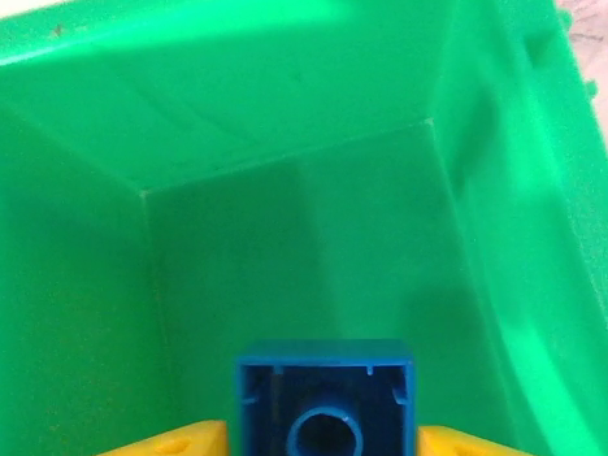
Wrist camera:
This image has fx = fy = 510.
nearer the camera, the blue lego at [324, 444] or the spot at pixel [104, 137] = the blue lego at [324, 444]
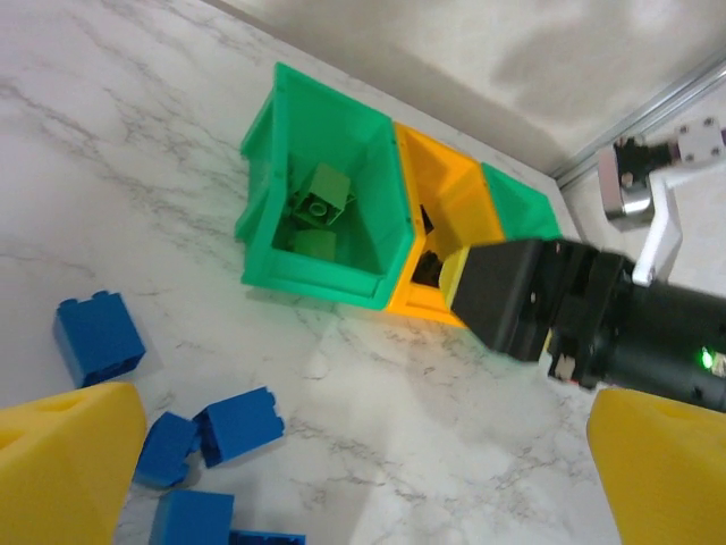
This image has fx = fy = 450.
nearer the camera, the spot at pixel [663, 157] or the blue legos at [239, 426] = the spot at pixel [663, 157]
